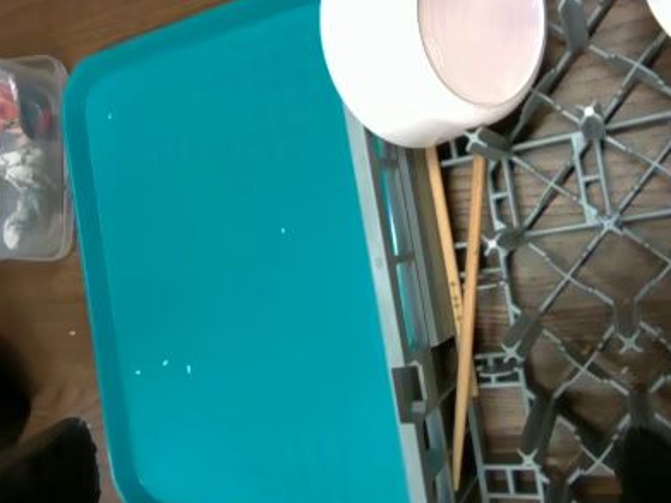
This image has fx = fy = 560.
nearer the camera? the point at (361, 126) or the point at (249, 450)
The point at (361, 126).

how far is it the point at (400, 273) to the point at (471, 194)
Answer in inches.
~3 in.

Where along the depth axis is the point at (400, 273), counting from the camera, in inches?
~12 in.

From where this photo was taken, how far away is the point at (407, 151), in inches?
~13 in.

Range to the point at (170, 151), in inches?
~18 in.

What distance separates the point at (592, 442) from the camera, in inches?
~12 in.

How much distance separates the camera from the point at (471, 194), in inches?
~13 in.

